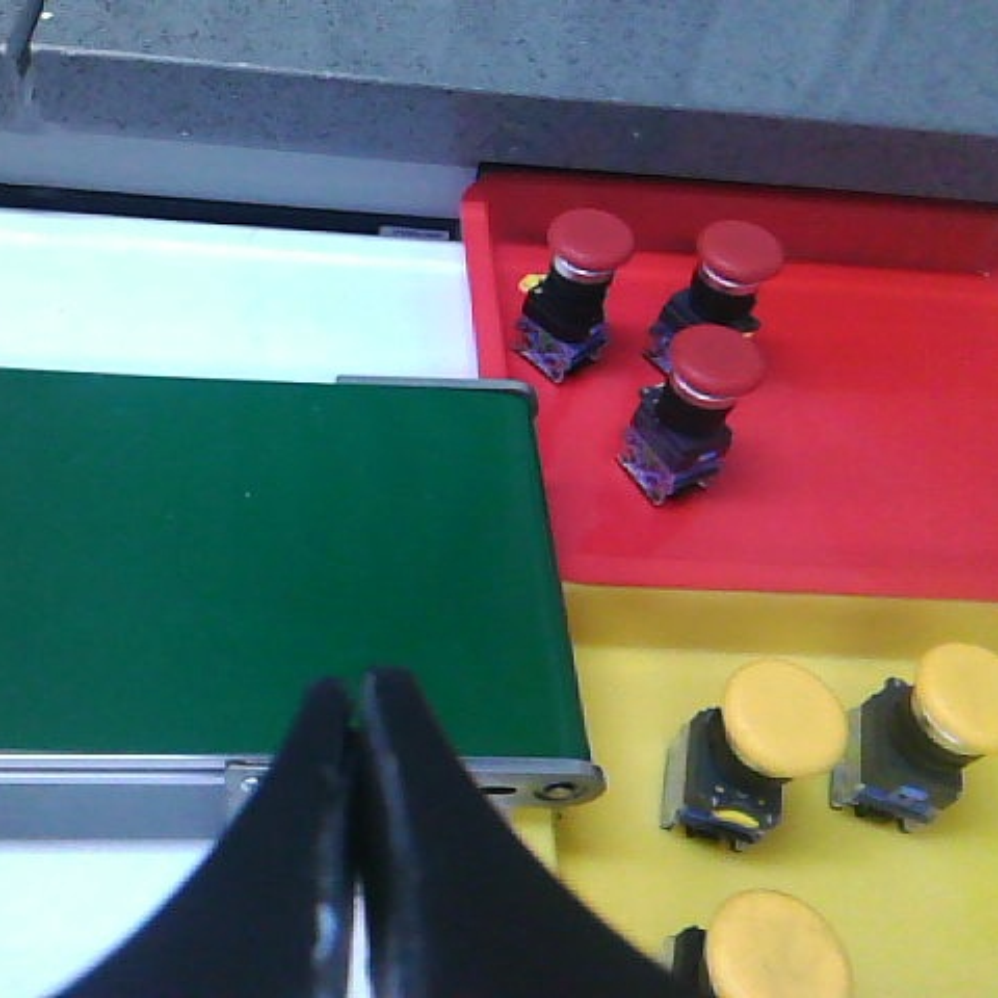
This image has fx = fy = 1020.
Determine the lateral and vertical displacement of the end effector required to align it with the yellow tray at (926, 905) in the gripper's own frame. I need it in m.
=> 0.193 metres to the right, then 0.193 metres down
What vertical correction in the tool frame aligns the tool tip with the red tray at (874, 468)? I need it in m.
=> 0.094 metres down
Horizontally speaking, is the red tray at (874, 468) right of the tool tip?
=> Yes
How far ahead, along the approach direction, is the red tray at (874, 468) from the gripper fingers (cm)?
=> Around 35.1 centimetres
